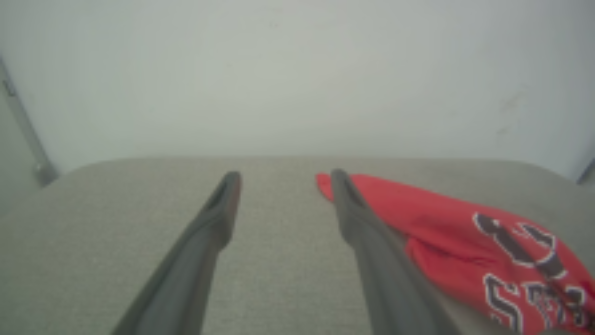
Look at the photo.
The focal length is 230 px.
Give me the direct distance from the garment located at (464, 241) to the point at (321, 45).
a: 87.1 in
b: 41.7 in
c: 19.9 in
c
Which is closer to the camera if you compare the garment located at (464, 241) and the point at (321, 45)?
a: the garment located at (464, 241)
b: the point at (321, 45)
a
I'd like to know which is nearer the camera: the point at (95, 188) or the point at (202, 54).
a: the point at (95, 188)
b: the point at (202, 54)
a
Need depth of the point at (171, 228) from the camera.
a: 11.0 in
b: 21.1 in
a
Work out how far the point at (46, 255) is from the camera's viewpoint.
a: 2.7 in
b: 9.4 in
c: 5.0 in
b
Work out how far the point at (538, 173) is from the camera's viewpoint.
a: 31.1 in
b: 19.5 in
b
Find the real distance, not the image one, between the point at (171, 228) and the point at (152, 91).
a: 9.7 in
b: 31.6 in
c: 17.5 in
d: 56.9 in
c
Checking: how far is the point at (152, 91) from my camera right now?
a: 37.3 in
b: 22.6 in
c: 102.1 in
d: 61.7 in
b
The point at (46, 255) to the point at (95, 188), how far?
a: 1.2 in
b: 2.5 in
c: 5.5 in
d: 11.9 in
c
